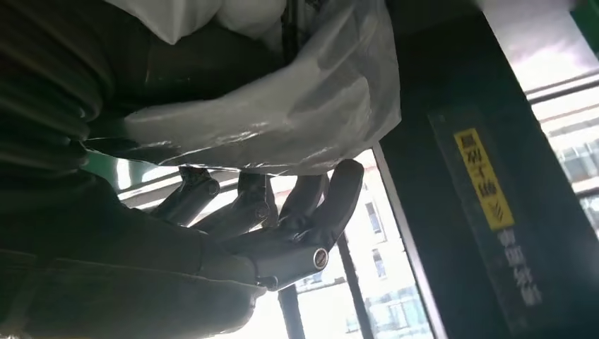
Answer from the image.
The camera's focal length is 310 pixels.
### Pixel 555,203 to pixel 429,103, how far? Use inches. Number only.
5.7

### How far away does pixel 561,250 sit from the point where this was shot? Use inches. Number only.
10.5

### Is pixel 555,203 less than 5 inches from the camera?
no

